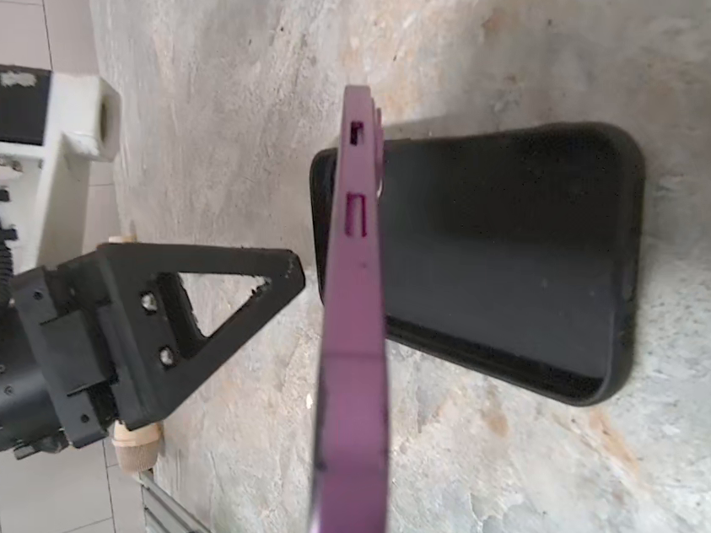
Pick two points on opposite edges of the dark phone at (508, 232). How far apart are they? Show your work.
Actual size ~ 7.3 cm
Edge pixels: (501, 378), (514, 131)
Size in the image = sqrt((514 - 501)**2 + (378 - 131)**2) = 247 px
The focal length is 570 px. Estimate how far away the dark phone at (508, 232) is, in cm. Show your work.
Depth = focal length * actual size / size in the image = 570 * 7.3 / 247 = 16.8 cm
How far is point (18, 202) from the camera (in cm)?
24.2
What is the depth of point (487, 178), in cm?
18.0
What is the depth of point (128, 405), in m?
0.213
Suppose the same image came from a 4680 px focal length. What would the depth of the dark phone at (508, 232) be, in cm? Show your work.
Depth = focal length * actual size / size in the image = 4680 * 7.3 / 247 = 138.3 cm
